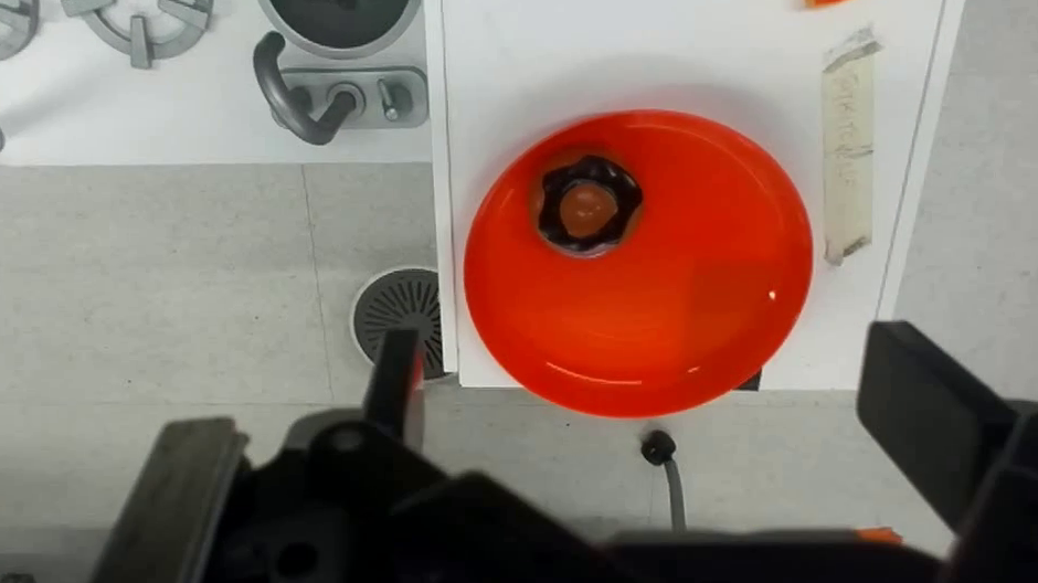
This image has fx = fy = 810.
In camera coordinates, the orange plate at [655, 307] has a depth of 46.4 centimeters.
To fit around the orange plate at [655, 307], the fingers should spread 18.5 centimeters.
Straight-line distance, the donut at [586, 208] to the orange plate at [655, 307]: 8.3 centimeters.
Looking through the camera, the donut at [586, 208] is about 41.9 centimeters away.
